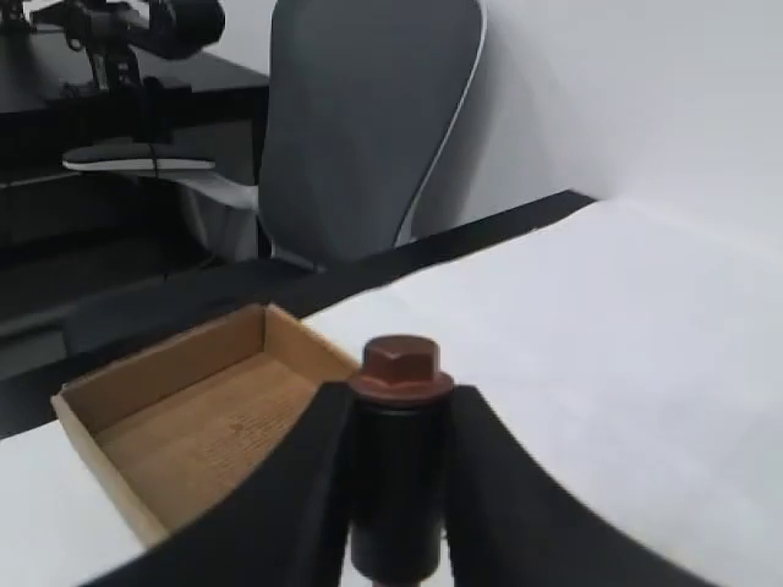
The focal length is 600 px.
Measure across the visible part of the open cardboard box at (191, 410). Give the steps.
Physical size ≈ 15.8 cm
Endpoints: (96, 477), (307, 329)
Size in pixels = √((307 - 96)² + (477 - 329)²) = 258 px
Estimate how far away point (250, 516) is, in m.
0.072
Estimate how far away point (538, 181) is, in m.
0.877
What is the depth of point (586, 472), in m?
0.380
